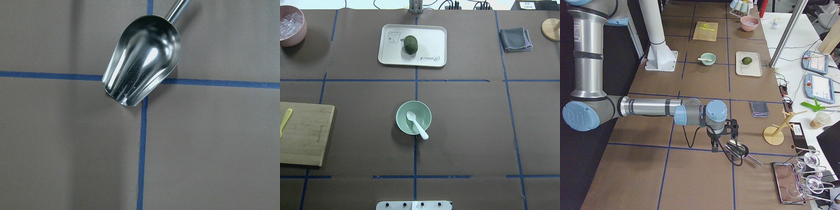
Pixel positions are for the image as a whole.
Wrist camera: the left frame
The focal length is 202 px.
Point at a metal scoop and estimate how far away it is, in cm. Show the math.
Pixel: (144, 61)
Edges: (121, 36), (177, 63)
Span in the image = sqrt((177 - 121)**2 + (63 - 36)**2) = 62 px
Real span ~ 9.9 cm
Depth = focal length * real span / span in the image = 202 * 9.9 / 62 = 32.3 cm
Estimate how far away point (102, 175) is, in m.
0.35
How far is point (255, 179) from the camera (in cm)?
34.1
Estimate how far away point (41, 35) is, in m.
0.36
